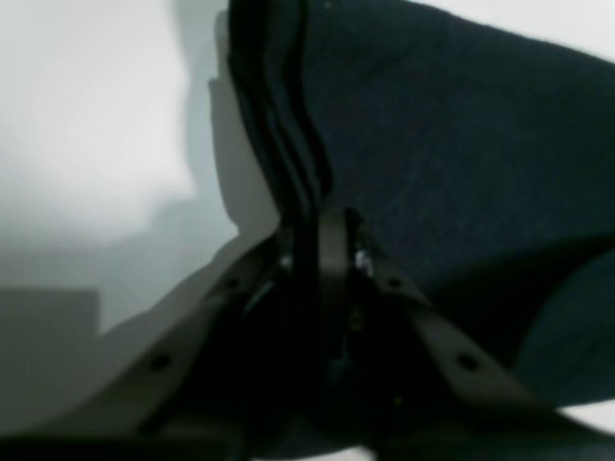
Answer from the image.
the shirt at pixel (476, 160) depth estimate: 13.8 cm
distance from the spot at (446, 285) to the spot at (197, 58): 12.5 cm
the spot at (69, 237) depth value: 11.5 cm
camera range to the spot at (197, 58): 12.2 cm
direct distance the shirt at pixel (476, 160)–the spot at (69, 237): 15.0 cm
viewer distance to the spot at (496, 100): 13.8 cm
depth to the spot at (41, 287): 11.5 cm
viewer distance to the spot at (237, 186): 12.4 cm
